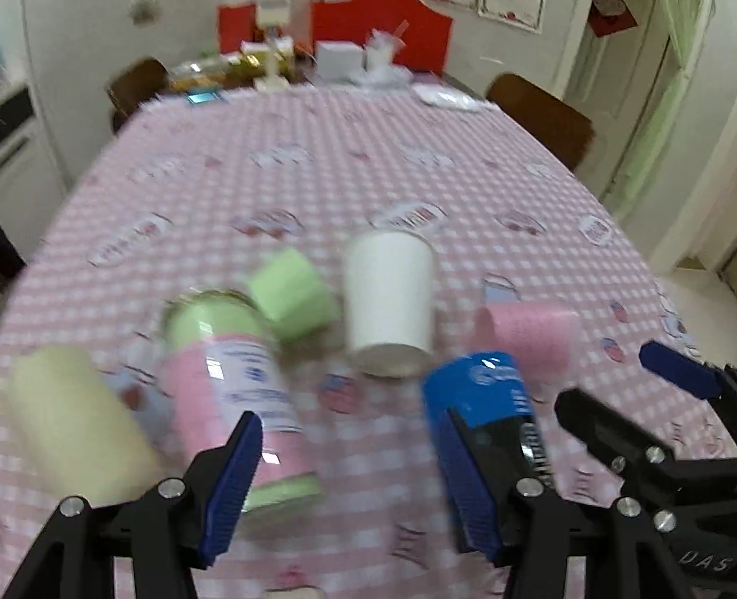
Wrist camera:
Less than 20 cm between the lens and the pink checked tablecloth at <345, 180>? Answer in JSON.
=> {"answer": false}
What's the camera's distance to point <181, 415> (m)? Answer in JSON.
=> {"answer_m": 0.160}
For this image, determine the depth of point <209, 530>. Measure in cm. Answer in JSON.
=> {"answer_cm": 5.8}
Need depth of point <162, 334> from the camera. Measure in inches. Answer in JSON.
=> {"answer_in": 7.7}
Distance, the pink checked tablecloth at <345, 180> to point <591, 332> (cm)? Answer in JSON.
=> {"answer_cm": 32.4}
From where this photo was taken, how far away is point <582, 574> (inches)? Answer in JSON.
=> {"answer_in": 6.3}
